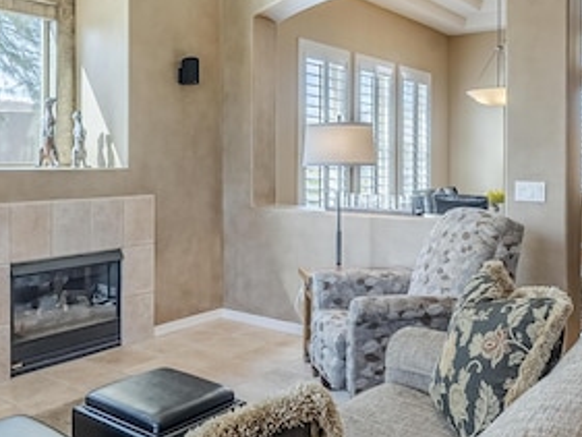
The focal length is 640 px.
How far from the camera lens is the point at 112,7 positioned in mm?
4691

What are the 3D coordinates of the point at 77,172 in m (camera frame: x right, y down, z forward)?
(-1.52, -0.33, 4.38)

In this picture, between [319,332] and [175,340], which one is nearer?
[319,332]

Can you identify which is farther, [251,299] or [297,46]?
[297,46]

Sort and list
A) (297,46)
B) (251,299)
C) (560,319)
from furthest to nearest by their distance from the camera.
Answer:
(297,46) → (251,299) → (560,319)

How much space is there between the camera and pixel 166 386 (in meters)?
2.58

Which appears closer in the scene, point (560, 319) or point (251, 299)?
point (560, 319)

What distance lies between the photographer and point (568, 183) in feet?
13.0

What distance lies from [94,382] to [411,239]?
2.35 metres

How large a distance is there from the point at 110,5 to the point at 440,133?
6.37 metres

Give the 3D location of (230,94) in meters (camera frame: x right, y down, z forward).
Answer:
(-0.53, -1.07, 5.36)

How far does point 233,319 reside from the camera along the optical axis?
550 centimetres

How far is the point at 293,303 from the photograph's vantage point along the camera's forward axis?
5.19 m

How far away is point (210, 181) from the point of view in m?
5.41

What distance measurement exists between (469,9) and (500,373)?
8.02 m

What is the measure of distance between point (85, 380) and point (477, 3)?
7.32 meters

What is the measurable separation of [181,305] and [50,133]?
175cm

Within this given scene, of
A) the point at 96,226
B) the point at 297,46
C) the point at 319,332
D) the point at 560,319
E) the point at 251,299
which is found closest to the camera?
the point at 560,319

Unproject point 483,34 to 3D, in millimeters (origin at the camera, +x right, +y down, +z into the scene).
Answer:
(2891, -2827, 9770)

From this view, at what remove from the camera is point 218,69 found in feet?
17.7

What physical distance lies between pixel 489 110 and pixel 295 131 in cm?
461

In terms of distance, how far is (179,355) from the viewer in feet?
15.0

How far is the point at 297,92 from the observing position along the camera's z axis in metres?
6.42
